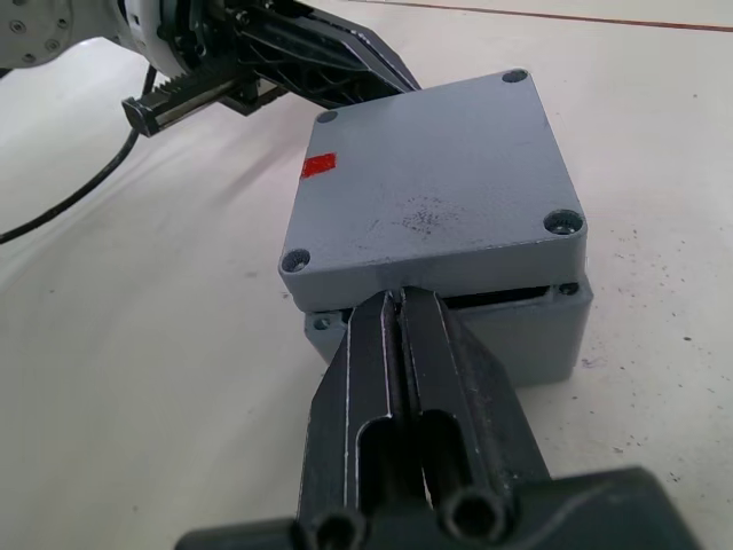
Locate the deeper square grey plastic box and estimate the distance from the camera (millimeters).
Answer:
(526, 345), 113 millimeters

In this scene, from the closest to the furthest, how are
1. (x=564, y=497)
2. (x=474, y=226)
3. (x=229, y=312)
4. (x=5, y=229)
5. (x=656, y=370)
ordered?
(x=564, y=497), (x=474, y=226), (x=656, y=370), (x=229, y=312), (x=5, y=229)

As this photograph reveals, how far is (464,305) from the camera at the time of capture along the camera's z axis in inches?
4.15

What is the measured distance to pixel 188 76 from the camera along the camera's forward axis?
0.533 feet

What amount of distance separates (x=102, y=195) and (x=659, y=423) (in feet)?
0.84

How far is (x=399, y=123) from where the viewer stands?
0.431ft

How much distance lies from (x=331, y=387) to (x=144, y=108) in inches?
4.96

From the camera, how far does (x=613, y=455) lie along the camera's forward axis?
0.387 feet

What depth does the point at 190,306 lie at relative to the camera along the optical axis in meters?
0.17

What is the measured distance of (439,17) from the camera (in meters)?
0.29

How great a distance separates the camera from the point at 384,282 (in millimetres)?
101

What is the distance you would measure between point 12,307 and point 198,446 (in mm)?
121

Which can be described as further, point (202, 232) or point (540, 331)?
point (202, 232)

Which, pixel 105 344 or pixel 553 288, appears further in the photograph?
pixel 105 344

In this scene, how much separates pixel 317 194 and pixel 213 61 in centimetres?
9.4

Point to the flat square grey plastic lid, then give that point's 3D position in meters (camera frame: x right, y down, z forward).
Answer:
(428,199), at (0.014, -0.017, 0.106)

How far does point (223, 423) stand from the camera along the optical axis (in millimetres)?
142

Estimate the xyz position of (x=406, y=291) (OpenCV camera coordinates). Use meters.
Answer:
(0.008, 0.004, 0.099)

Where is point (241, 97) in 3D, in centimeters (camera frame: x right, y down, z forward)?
(-5.3, -7.2, 18.4)
